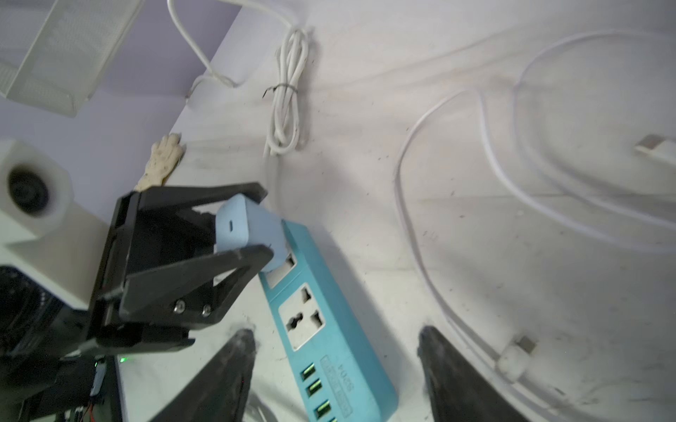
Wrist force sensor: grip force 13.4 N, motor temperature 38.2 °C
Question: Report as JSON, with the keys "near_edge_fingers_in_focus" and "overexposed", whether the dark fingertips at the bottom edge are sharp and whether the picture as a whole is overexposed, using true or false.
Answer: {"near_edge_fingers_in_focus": false, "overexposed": false}

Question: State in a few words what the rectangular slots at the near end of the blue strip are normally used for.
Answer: Charging devices over USB

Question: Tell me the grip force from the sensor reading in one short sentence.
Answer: The grip force is 13.4 N.

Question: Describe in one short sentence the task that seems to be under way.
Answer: A robot gripper seems to be plugging a pale block-shaped plug into a power strip or pulling it out.

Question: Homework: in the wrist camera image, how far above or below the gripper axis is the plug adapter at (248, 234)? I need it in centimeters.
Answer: up: 0.3

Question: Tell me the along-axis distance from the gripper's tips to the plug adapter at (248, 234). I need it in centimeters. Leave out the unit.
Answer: 7.1

